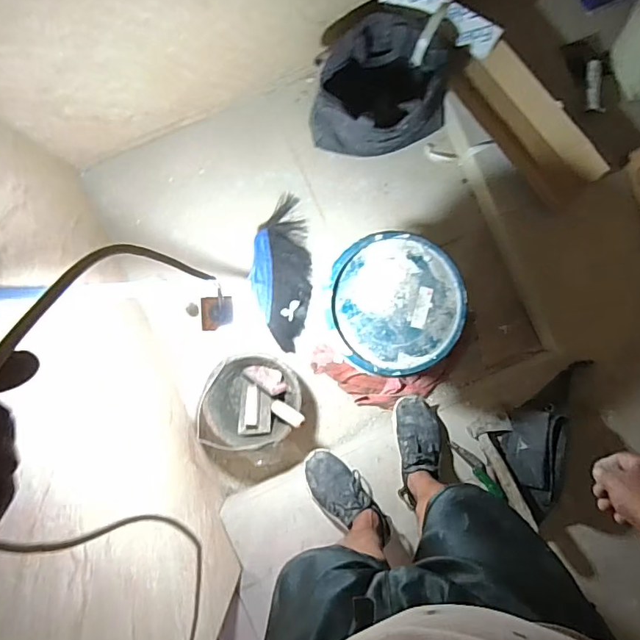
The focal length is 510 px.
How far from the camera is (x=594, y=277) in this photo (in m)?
1.277

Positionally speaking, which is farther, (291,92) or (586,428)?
(291,92)

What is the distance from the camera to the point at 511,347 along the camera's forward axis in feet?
4.645

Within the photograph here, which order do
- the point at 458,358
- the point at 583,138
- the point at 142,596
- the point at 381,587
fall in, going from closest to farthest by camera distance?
1. the point at 381,587
2. the point at 142,596
3. the point at 583,138
4. the point at 458,358

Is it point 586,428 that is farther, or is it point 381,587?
point 586,428

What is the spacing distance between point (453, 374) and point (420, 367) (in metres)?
0.393

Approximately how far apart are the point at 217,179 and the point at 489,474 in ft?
3.533

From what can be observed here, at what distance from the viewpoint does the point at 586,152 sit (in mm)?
1223

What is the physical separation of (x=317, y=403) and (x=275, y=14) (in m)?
0.966

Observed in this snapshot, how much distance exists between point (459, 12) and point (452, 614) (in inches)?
50.77

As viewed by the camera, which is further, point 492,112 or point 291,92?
point 291,92

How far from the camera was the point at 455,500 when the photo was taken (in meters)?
0.818

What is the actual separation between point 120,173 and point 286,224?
470 millimetres

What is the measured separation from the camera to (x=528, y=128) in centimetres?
127.5

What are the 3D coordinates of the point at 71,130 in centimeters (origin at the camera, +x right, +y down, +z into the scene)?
(-59.8, -45.9, 126.2)

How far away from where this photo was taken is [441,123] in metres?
1.408

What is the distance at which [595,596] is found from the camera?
4.177 feet

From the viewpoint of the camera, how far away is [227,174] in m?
1.433

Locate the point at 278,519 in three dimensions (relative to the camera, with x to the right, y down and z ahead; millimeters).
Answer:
(-102, 499, 1277)

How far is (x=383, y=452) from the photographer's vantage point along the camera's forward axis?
129.0 centimetres

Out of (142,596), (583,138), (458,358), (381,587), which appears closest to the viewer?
(381,587)

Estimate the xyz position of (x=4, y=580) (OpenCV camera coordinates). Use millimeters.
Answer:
(-348, 289, 583)

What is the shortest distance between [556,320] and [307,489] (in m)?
0.800
